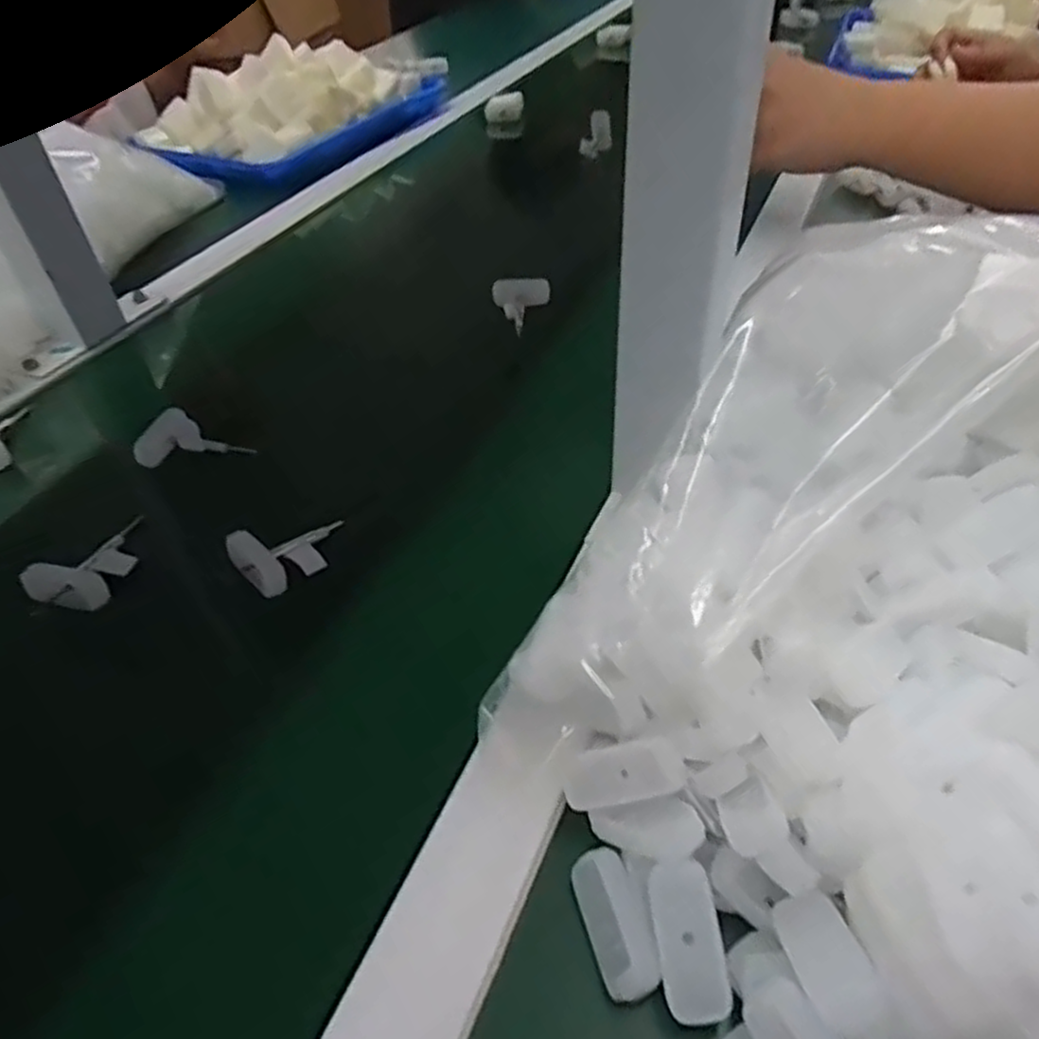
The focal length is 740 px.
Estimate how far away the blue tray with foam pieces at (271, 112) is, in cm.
83.2
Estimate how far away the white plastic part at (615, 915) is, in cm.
23.6
